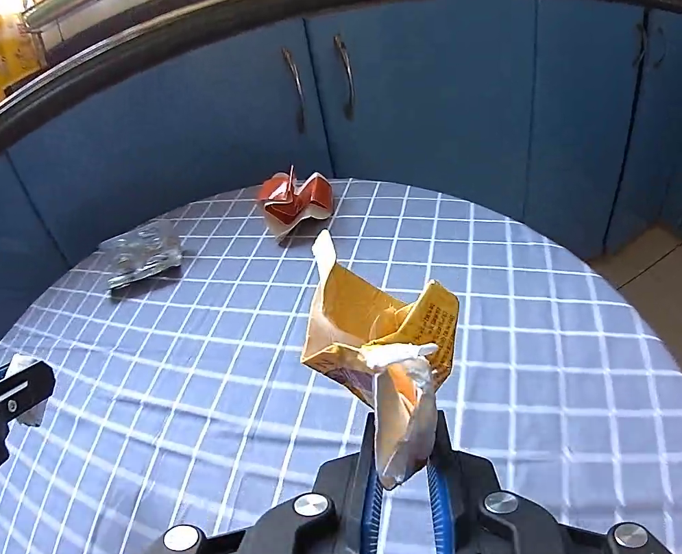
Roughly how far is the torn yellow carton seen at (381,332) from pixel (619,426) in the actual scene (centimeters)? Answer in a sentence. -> The segment joining the torn yellow carton seen at (381,332) and pixel (619,426) has a length of 14.5cm.
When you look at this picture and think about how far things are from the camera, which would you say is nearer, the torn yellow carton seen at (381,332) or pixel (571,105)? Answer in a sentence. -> When the torn yellow carton seen at (381,332) and pixel (571,105) are compared by distance to the camera, the closer is the torn yellow carton seen at (381,332).
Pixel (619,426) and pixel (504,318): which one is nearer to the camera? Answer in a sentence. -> Comparing how far pixel (619,426) and pixel (504,318) are from the camera, the nearer is pixel (619,426).
